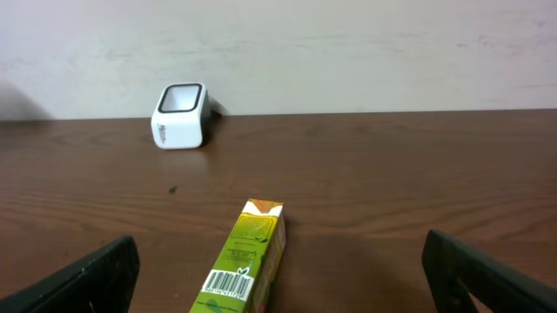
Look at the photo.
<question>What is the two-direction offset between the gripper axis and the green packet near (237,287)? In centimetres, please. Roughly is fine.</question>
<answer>left 3 centimetres / down 10 centimetres</answer>
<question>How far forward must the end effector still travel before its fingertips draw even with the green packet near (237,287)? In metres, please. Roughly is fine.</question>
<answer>approximately 0.07 metres</answer>
